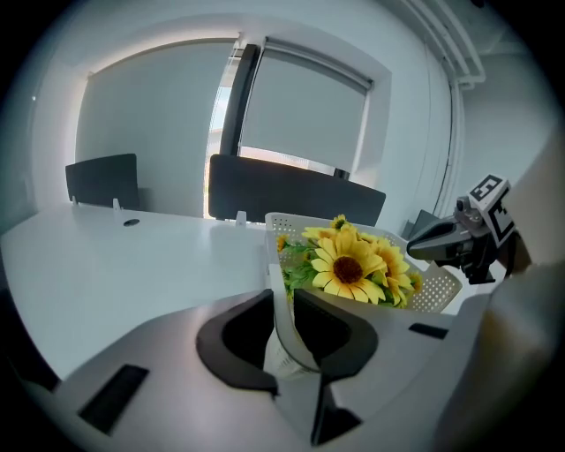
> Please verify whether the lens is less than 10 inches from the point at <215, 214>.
nope
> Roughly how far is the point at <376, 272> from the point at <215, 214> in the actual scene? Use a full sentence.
A straight line from the point at <376, 272> to the point at <215, 214> would be 20.0 inches long.
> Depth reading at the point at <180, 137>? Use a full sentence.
The point at <180, 137> has a depth from the camera of 19.0 inches.
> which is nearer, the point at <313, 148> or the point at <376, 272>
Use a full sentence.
Of the point at <313, 148> and the point at <376, 272>, the camera is closer to the point at <376, 272>.
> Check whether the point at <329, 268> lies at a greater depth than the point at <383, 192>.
nope
